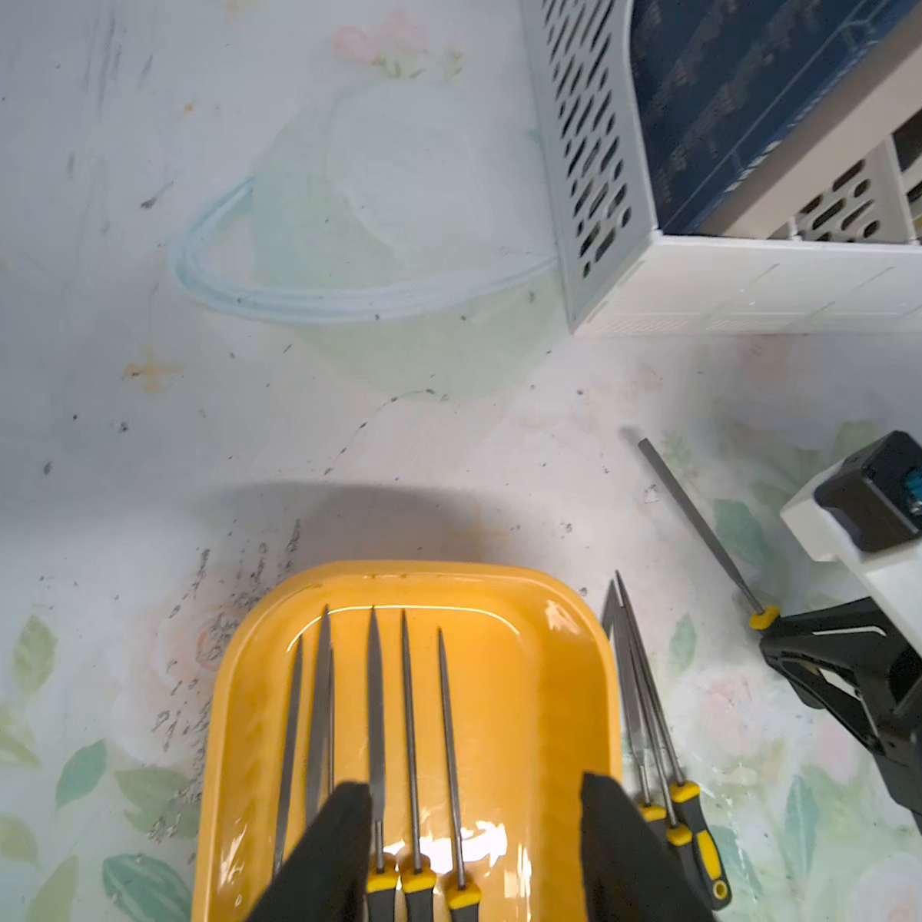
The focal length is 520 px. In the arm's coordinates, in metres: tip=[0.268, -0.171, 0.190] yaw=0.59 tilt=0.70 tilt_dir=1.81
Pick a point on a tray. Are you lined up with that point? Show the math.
Tray: at (534, 683)
Spot straight below the gripper: (377, 662)
Gap right in the picture ≈ 0.085 m
Gap up in the picture ≈ -0.013 m
Picture right, in the arm's axes = (cos(yaw), sin(yaw)) = (cos(0.59), sin(0.59)) = (0.831, 0.556)
Picture up, in the arm's axes = (-sin(yaw), cos(yaw)) = (-0.556, 0.831)
Move = gap right * picture right + gap up * picture up = 0.085 * (0.831, 0.556) + (-0.013) * (-0.556, 0.831) = (0.078, 0.036) m
New position = tip + move = (0.268, -0.171) + (0.078, 0.036) = (0.346, -0.135) m
Length of the move = sqrt(0.078^2 + 0.036^2) = 0.086 m
Lined up (within 0.02 m)? 0.086 >= 0.02, so no
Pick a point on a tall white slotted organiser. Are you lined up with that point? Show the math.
Tall white slotted organiser: at (647, 280)
Spot straight below the gripper: (377, 662)
Gap right in the picture ≈ 0.129 m
Gap up in the picture ≈ 0.184 m
Picture right, in the arm's axes = (cos(yaw), sin(yaw)) = (cos(0.59), sin(0.59)) = (0.831, 0.556)
Picture up, in the arm's axes = (-sin(yaw), cos(yaw)) = (-0.556, 0.831)
Move = gap right * picture right + gap up * picture up = 0.129 * (0.831, 0.556) + 0.184 * (-0.556, 0.831) = (0.005, 0.225) m
New position = tip + move = (0.268, -0.171) + (0.005, 0.225) = (0.273, 0.054) m
Length of the move = sqrt(0.005^2 + 0.225^2) = 0.225 m
Lined up (within 0.02 m)? 0.225 >= 0.02, so no
